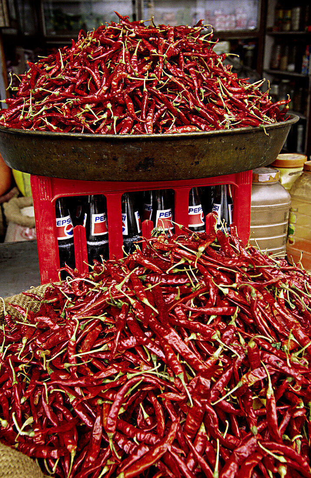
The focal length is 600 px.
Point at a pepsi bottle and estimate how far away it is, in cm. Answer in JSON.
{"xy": [64, 234], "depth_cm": 130.7}
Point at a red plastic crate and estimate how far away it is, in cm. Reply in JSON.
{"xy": [114, 216], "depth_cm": 127.4}
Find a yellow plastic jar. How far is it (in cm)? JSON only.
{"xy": [289, 167], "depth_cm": 154.8}
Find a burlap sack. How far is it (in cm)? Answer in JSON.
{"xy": [17, 213], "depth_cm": 194.1}
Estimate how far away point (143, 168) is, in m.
1.137
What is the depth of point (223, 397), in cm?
90.8
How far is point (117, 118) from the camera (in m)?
1.178
